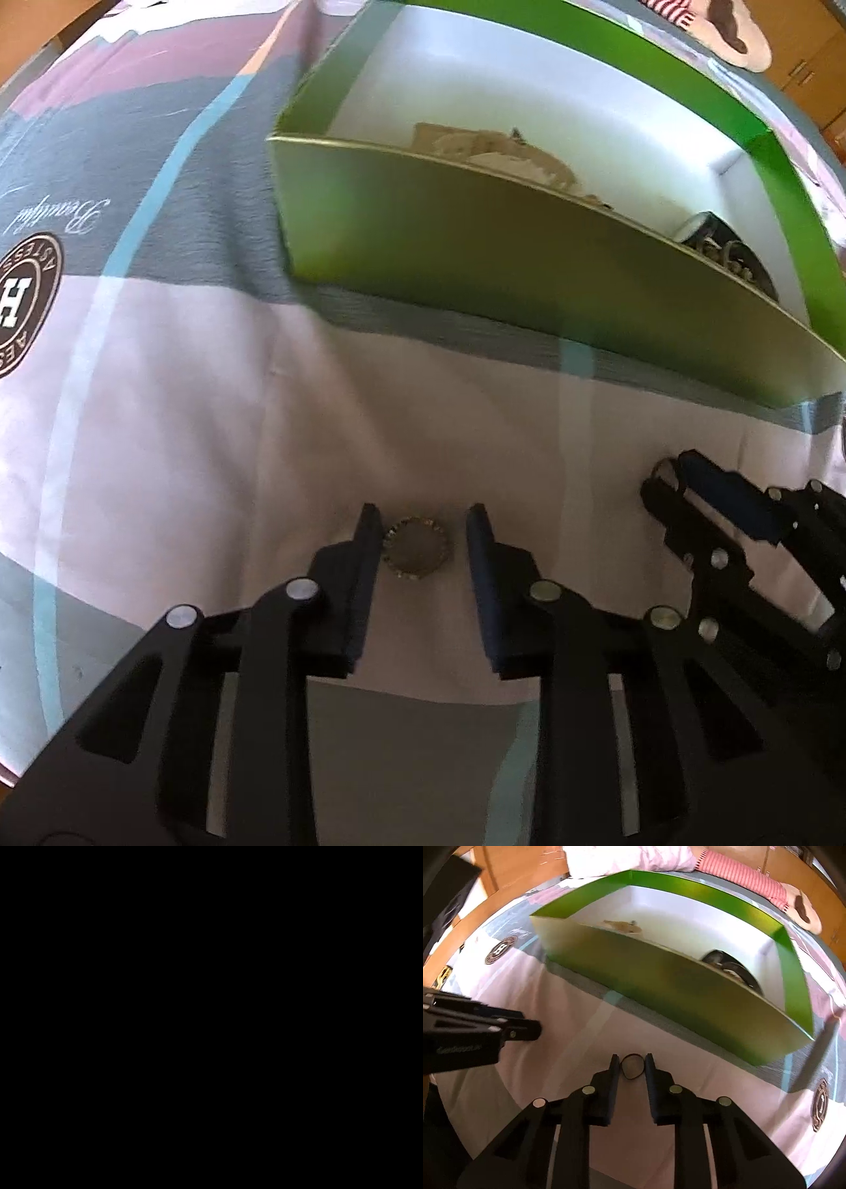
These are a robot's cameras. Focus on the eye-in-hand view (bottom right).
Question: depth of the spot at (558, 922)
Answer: 11.0 centimeters

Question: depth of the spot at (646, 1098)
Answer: 11.3 centimeters

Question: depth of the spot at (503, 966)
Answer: 19.3 centimeters

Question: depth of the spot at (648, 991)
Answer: 12.6 centimeters

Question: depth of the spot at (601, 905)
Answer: 20.7 centimeters

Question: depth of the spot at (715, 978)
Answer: 7.9 centimeters

